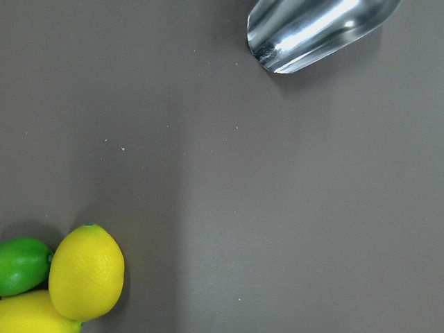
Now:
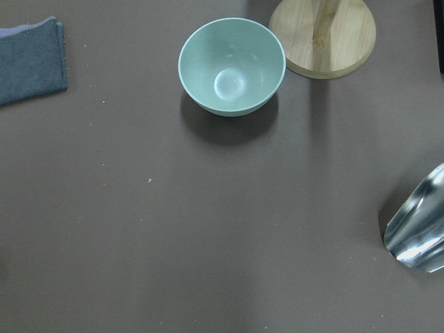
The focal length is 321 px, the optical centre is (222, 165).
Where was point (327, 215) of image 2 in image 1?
[184, 11]
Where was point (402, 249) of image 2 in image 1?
[265, 49]
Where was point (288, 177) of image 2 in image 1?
out of view
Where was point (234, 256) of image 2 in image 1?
[72, 63]
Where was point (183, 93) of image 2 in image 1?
out of view
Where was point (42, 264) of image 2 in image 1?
out of view
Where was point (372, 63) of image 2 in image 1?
out of view
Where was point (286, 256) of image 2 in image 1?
[133, 62]
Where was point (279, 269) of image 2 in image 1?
[125, 77]
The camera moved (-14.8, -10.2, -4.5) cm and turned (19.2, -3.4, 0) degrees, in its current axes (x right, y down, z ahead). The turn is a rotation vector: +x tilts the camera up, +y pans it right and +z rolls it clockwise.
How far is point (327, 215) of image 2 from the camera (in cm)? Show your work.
Same point in image 1: (184, 11)
Lens distortion: small
Without the rotation = (184, 11) rotated by (-19.2, 3.4, 0) degrees = (206, 129)
Parallax in x = 206 - 327 = -121 px
Pixels from centre = 206 - 222 = -16 px
Depth = (focal length * move right - pixels from centre * move ahead) / parallax = (321 * (-14.8) - (-16) * (-4.5)) / (-121) = (-4750.8 - 72) / (-121) = -4822.8 / (-121) = 39.9 cm
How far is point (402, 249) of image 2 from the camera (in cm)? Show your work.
Same point in image 1: (265, 49)
Lens distortion: small
Without the rotation = (265, 49) rotated by (-19.2, 3.4, 0) degrees = (282, 161)
Parallax in x = 282 - 402 = -120 px
Pixels from centre = 282 - 222 = 60 px
Depth = (focal length * move right - pixels from centre * move ahead) / parallax = (321 * (-14.8) - 60 * (-4.5)) / (-120) = (-4750.8 - (-270)) / (-120) = -4480.8 / (-120) = 37.3 cm
